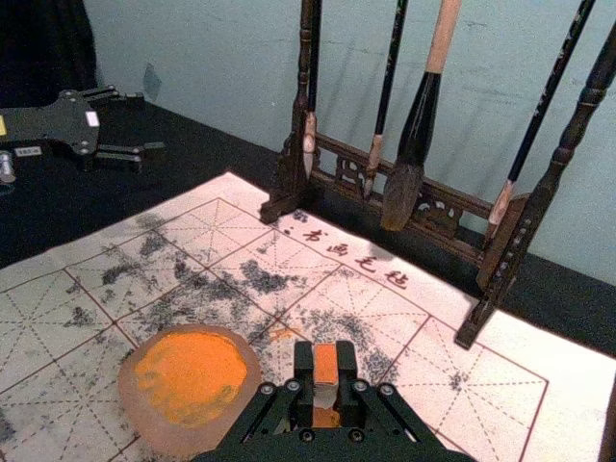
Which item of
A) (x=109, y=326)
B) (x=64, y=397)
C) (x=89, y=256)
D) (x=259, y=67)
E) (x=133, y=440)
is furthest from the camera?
(x=259, y=67)

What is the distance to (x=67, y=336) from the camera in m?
0.311

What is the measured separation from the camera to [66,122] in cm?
33.8

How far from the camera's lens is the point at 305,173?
0.432 m

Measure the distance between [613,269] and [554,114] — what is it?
6.72 inches

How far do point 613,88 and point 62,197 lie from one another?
60.3cm

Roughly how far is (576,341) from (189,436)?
32.3 cm

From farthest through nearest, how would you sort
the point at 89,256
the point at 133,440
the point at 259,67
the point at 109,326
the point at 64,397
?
the point at 259,67 → the point at 89,256 → the point at 109,326 → the point at 64,397 → the point at 133,440

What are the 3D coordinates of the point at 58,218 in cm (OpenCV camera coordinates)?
(-29.0, -1.4, 44.0)

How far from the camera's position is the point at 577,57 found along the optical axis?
33.6cm

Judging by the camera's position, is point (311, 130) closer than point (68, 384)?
No

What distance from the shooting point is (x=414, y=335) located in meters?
0.327

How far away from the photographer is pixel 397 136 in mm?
476

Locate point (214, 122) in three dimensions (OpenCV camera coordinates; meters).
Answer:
(-0.166, -0.198, 0.689)

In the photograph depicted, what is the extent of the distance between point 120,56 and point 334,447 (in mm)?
900

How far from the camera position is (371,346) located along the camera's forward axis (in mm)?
317

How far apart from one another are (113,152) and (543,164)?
0.421m

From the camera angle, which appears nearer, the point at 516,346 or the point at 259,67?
the point at 516,346

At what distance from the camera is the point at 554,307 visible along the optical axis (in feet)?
1.185

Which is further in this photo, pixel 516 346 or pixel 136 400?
pixel 516 346

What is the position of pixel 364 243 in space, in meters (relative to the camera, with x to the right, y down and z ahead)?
(0.066, 0.013, 0.429)

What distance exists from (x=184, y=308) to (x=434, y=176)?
328 millimetres

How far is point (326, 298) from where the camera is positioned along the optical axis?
0.357 metres
